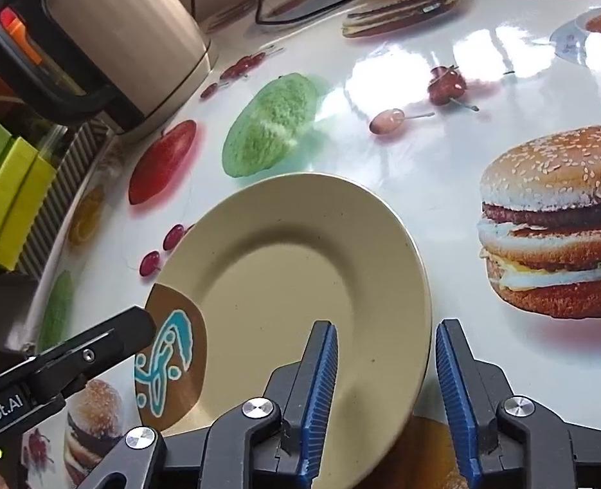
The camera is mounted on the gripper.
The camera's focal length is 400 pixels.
<question>For the spot at (x=170, y=445) and the spot at (x=130, y=42), which is farther from the camera?</question>
<answer>spot at (x=130, y=42)</answer>
<question>Now find how far the spot at (x=170, y=445) is from the spot at (x=90, y=148). Measure in millimeters. Roughly is fine.</question>
<answer>489</answer>
<question>What distance separates the spot at (x=90, y=148) from the camera in millimeters? Roughly is fine.</question>
<answer>459</answer>
